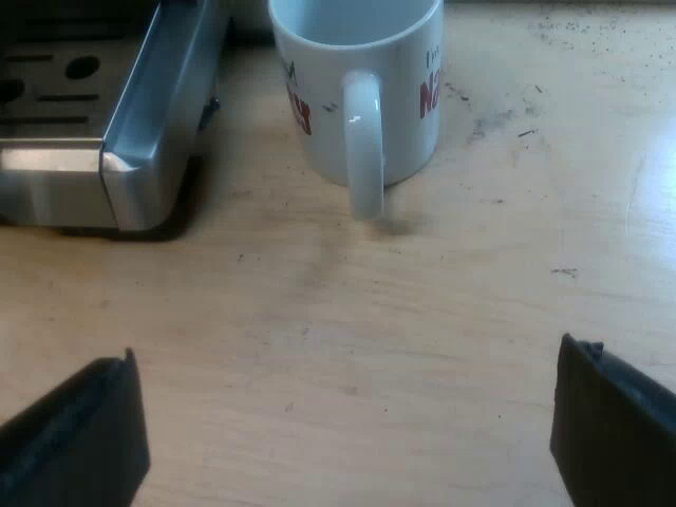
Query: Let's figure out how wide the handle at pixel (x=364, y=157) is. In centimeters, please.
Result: Just about 1.6 cm.
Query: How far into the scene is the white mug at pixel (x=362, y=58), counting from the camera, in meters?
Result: The depth is 0.284 m.
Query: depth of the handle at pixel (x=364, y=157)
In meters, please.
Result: The depth is 0.287 m.
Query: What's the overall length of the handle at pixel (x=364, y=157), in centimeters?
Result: Around 6.9 cm, longest side.
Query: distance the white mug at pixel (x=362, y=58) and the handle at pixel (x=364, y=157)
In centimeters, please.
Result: Roughly 4.3 cm.
